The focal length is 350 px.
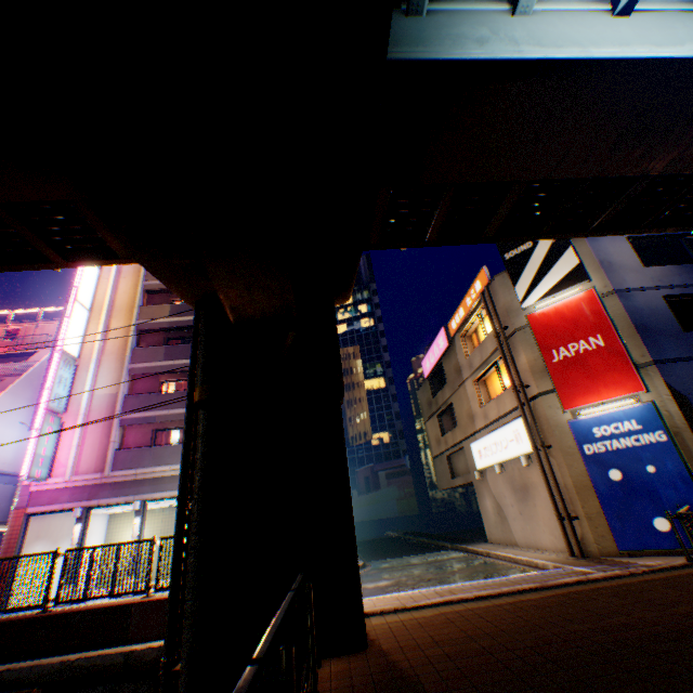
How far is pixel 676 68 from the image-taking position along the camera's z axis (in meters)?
5.43

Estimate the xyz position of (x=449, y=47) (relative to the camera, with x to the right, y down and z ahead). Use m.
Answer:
(1.52, -4.40, 5.10)

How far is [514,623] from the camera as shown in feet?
19.8

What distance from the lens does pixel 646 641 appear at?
186 inches

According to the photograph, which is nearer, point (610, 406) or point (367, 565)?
point (610, 406)

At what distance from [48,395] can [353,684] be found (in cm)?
2157

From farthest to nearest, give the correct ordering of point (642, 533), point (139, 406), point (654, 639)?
point (139, 406) > point (642, 533) > point (654, 639)

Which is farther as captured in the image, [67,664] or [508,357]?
[508,357]

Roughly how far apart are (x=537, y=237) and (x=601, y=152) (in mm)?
4440

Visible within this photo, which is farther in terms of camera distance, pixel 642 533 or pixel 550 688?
pixel 642 533

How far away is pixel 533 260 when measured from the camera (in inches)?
615

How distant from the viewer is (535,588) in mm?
7984

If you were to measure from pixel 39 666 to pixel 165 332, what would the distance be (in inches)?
763

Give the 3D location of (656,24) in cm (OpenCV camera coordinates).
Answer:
(513, -533, 573)

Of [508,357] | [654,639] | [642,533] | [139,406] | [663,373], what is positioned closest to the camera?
[654,639]

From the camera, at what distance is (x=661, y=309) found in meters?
13.0

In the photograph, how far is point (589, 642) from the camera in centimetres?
493

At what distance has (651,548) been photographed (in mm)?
10820

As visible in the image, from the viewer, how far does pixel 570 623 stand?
5730mm

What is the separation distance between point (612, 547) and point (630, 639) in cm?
857

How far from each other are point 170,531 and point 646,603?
26415 mm

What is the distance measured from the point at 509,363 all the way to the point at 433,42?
13.7m

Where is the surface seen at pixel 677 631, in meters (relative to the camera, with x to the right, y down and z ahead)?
(4.69, 4.04, 4.91)
